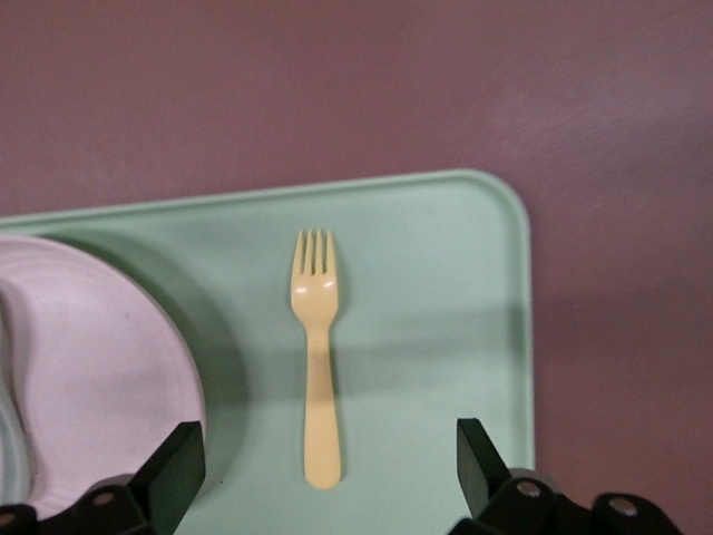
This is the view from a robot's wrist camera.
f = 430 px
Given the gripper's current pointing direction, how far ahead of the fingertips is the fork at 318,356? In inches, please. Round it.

3 in

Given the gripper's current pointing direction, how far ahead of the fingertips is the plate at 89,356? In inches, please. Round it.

4 in

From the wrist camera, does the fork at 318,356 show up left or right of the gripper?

left

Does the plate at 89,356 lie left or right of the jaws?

left

